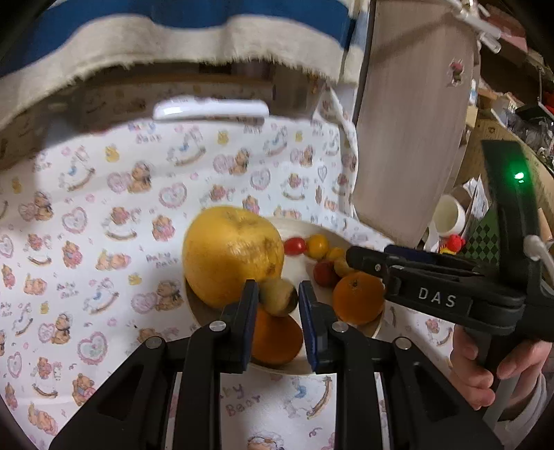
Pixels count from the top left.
The distance from the camera to the spot at (x=250, y=179) is 0.30m.
Looking through the camera, the spot at (x=227, y=241) is about 0.14m away.
The spot at (x=358, y=165) sits deeper in the scene than the spot at (x=397, y=253), by 0.19m.
The estimated depth of the spot at (x=381, y=71) from the camera is 0.27m.
